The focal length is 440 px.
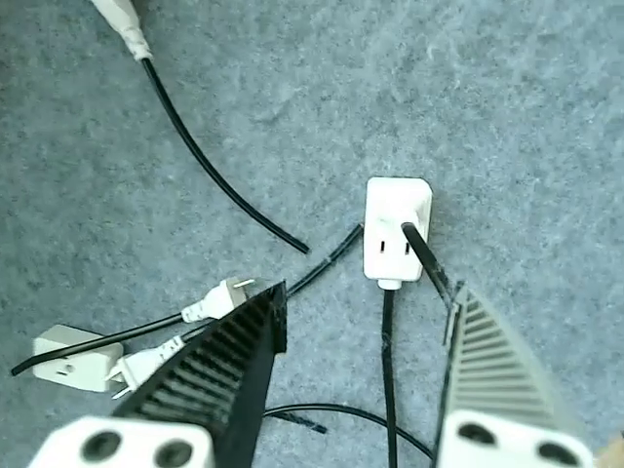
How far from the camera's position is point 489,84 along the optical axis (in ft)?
0.667

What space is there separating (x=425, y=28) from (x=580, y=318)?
6.41 inches

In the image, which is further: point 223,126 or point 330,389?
point 330,389

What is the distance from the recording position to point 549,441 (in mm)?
72

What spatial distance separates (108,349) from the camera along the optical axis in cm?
26.5

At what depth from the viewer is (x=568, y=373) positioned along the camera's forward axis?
23.5 cm

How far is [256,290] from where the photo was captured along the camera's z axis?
251 mm

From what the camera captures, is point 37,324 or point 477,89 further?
point 37,324

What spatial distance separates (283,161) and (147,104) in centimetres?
7.8

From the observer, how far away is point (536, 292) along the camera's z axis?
0.740 feet

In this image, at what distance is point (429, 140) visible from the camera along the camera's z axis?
0.214 metres

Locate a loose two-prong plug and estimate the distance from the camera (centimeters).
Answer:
[229,292], 24.0 centimeters

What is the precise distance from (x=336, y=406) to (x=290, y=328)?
0.184 ft

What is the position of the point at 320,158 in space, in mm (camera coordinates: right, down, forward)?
(4, -39, 225)

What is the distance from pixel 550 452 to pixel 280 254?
183 mm

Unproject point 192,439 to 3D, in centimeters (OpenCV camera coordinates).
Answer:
(-2.0, 3.4, 7.3)

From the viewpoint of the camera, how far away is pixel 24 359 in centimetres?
29.7

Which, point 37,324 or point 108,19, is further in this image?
point 37,324
